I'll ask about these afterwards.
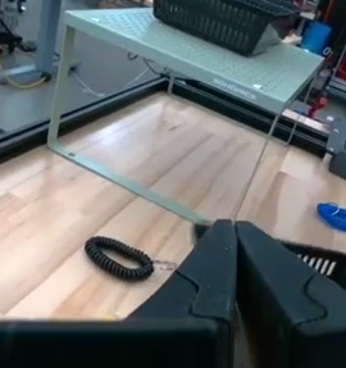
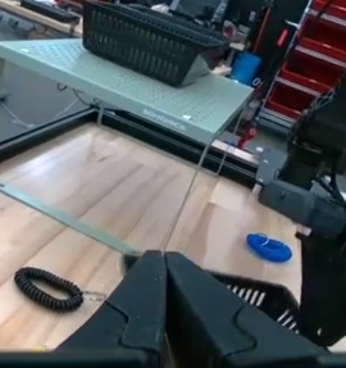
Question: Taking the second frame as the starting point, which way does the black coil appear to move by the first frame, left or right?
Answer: right

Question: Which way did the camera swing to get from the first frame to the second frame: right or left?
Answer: right

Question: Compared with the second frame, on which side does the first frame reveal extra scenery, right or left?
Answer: left

